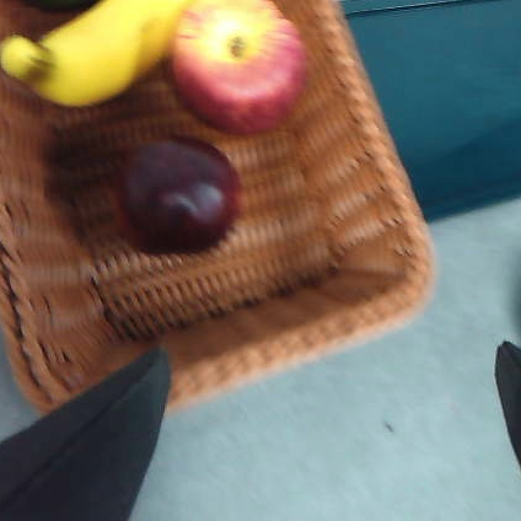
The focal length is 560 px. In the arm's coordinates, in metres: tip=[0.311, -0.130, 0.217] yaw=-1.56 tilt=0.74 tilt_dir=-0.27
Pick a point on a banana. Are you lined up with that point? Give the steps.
Banana: pixel (89, 59)
Going straight down, the gripper lands at: (248, 401)
Gap right in the image ~ -0.088 m
Gap up in the image ~ 0.149 m
Image right, in the arm's axes = (cos(yaw), sin(yaw)) = (cos(-1.56), sin(-1.56)) = (0.011, -1.000)
Image up, in the arm's axes = (-sin(yaw), cos(yaw)) = (1.000, 0.011)
Move = gap right * image right + gap up * image up = -0.088 * (0.011, -1.000) + 0.149 * (1.000, 0.011) = (0.148, 0.090) m
New position = tip + move = (0.311, -0.130) + (0.148, 0.090) = (0.459, -0.040) m
Distance to move = sqrt(0.148**2 + 0.090**2) = 0.173 m
Lined up (within 0.02 m)? 0.173 >= 0.02, so no
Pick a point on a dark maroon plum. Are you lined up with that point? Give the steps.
Dark maroon plum: pixel (180, 186)
Going straight down, the gripper lands at: (248, 401)
Gap right in the image ~ -0.043 m
Gap up in the image ~ 0.088 m
Image right, in the arm's axes = (cos(yaw), sin(yaw)) = (cos(-1.56), sin(-1.56)) = (0.011, -1.000)
Image up, in the arm's axes = (-sin(yaw), cos(yaw)) = (1.000, 0.011)
Move = gap right * image right + gap up * image up = -0.043 * (0.011, -1.000) + 0.088 * (1.000, 0.011) = (0.088, 0.044) m
New position = tip + move = (0.311, -0.130) + (0.088, 0.044) = (0.399, -0.086) m
Distance to move = sqrt(0.088**2 + 0.044**2) = 0.098 m
Lined up (within 0.02 m)? 0.098 >= 0.02, so no
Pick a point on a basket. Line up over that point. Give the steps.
Basket: pixel (321, 266)
Going straight down, the gripper lands at: (248, 401)
Gap right in the image ~ 0.038 m
Gap up in the image ~ 0.075 m
Image right, in the arm's axes = (cos(yaw), sin(yaw)) = (cos(-1.56), sin(-1.56)) = (0.011, -1.000)
Image up, in the arm's axes = (-sin(yaw), cos(yaw)) = (1.000, 0.011)
Move = gap right * image right + gap up * image up = 0.038 * (0.011, -1.000) + 0.075 * (1.000, 0.011) = (0.075, -0.037) m
New position = tip + move = (0.311, -0.130) + (0.075, -0.037) = (0.386, -0.167) m
Distance to move = sqrt(0.075**2 + (-0.037)**2) = 0.084 m
Lined up before moving (within 0.02 m)? 0.084 >= 0.02, so no
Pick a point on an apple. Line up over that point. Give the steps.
Apple: pixel (240, 54)
Going straight down, the gripper lands at: (248, 401)
Gap right in the image ~ -0.020 m
Gap up in the image ~ 0.158 m
Image right, in the arm's axes = (cos(yaw), sin(yaw)) = (cos(-1.56), sin(-1.56)) = (0.011, -1.000)
Image up, in the arm's axes = (-sin(yaw), cos(yaw)) = (1.000, 0.011)
Move = gap right * image right + gap up * image up = -0.020 * (0.011, -1.000) + 0.158 * (1.000, 0.011) = (0.158, 0.022) m
New position = tip + move = (0.311, -0.130) + (0.158, 0.022) = (0.469, -0.108) m
Distance to move = sqrt(0.158**2 + 0.022**2) = 0.160 m
Lined up before moving (within 0.02 m)? 0.160 >= 0.02, so no
